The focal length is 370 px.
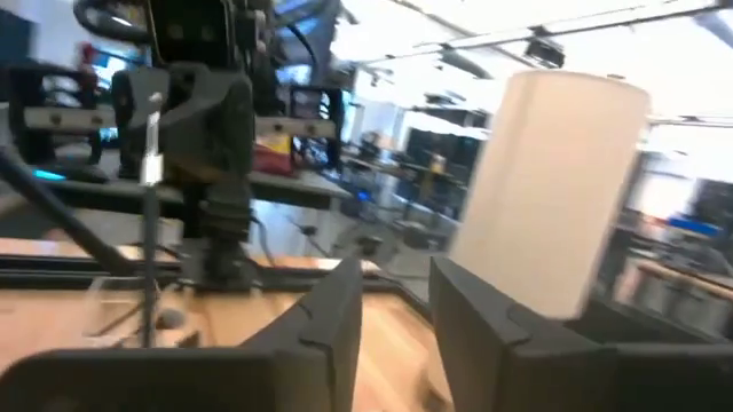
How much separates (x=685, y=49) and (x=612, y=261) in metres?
2.744

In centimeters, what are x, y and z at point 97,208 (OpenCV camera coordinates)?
(-60.0, 0.1, 83.4)

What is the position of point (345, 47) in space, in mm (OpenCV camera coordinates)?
(-237, -2137, 4923)

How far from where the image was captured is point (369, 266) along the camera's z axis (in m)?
0.912

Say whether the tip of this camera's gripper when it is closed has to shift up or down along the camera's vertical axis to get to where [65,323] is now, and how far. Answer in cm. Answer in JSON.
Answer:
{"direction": "down", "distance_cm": 12.5}

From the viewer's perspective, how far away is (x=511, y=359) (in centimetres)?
6.1

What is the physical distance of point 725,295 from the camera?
2.022 meters

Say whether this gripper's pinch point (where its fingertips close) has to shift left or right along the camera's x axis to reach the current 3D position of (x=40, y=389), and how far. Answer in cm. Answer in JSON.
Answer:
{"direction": "left", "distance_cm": 4.2}

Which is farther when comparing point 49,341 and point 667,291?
point 667,291

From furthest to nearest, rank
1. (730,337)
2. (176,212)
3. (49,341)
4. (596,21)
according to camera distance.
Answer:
1. (596,21)
2. (730,337)
3. (176,212)
4. (49,341)

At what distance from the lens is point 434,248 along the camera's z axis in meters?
4.530

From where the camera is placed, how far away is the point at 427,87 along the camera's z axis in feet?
15.856

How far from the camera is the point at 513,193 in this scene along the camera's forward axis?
15.59 inches

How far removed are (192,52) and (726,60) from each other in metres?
5.026

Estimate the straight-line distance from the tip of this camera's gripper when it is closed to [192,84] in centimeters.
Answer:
18.2

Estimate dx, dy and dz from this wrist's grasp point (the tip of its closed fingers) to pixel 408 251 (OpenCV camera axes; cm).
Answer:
(50.6, 47.2, 417.0)

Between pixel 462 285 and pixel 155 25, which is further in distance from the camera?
pixel 155 25

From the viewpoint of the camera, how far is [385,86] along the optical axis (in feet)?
16.108

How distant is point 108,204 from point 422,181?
4.305 meters

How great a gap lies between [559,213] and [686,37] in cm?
460.9

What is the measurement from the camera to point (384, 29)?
4.736 metres

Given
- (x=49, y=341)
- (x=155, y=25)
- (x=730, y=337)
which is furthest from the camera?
(x=730, y=337)

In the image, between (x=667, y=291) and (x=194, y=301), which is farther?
(x=667, y=291)

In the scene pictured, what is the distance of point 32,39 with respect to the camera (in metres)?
3.759

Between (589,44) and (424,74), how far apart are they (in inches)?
72.50

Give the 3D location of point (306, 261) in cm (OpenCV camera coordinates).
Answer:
(-13.0, 12.1, 85.1)

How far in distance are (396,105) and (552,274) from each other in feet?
15.548
